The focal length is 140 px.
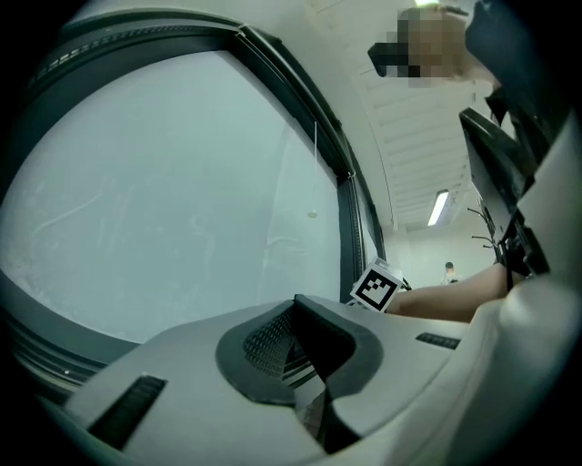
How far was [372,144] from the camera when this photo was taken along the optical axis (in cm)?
123.3

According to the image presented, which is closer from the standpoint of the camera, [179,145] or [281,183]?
[179,145]

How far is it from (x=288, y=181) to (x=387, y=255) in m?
2.891

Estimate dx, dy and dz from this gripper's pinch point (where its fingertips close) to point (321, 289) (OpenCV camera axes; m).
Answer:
(0.079, 0.119, 0.280)

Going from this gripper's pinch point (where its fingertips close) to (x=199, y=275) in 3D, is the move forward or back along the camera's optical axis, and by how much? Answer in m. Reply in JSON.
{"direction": "forward", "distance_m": 0.046}

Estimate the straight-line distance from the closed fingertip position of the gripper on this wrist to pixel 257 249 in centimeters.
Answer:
15.0

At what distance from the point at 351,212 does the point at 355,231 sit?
0.322 ft

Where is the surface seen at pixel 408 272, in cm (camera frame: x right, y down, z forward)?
(242.4, 83.7, 230.3)

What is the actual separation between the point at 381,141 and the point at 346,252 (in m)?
1.545

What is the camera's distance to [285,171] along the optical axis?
13.72 inches

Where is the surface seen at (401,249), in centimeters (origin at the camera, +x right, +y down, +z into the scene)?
(234.9, 37.3, 249.8)

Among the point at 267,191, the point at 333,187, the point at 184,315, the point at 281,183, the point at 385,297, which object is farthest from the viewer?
the point at 333,187

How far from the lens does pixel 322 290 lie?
15.49 inches

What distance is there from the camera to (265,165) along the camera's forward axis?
29.0 cm

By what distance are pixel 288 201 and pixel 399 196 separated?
271.6 cm

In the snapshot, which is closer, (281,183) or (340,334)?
(340,334)

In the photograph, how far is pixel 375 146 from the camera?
124.2 centimetres

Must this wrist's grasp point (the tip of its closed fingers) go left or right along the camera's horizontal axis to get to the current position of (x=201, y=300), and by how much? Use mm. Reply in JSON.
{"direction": "left", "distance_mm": 128}

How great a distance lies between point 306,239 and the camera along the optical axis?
1.221ft

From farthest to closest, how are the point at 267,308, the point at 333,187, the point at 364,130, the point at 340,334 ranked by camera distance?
1. the point at 364,130
2. the point at 333,187
3. the point at 267,308
4. the point at 340,334

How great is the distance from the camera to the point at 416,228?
266.8cm

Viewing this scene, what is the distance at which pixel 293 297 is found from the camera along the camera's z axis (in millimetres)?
291

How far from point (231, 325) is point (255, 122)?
0.394 meters

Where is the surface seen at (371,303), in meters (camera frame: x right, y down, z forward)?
(0.125, 0.113, 0.186)

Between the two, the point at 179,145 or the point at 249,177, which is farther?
the point at 249,177

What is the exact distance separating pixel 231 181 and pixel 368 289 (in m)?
0.289

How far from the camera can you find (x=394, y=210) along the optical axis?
2165 millimetres
